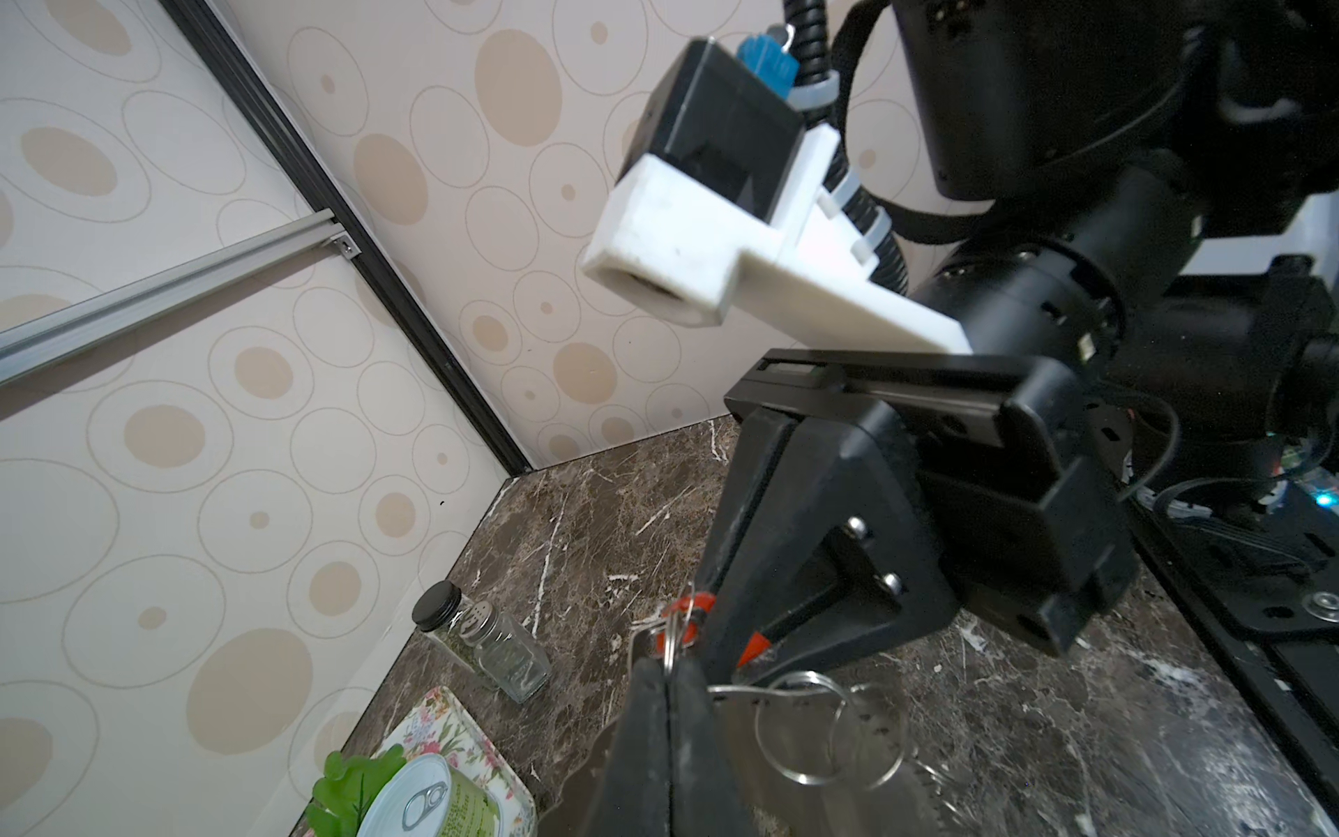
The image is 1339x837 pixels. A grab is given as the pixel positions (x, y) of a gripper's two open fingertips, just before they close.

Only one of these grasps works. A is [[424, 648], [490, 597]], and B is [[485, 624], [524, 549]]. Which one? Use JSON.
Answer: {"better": "A", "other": "finger_hits_object"}

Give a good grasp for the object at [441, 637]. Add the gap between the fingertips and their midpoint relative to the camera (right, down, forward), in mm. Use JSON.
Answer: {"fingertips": [[450, 665], [494, 594]], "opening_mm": 64, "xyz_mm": [-170, 175, 418]}

